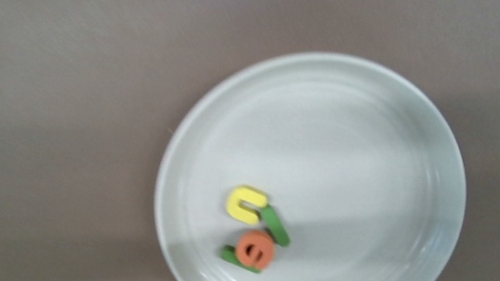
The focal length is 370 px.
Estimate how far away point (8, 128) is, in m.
0.24
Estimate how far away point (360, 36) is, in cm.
23.2
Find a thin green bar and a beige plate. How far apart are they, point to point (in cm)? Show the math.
Thin green bar: at (274, 226), depth ≈ 25.6 cm
Beige plate: at (377, 118), depth ≈ 23.7 cm
Gap in the image plane ≈ 9.7 cm
Depth gap = 25.6 - 23.7 = 1.9 cm
Distance = √(gap in the image plane² + depth gap²) = √(9.7² + 1.9²) = 9.9 cm
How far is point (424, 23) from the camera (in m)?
0.23
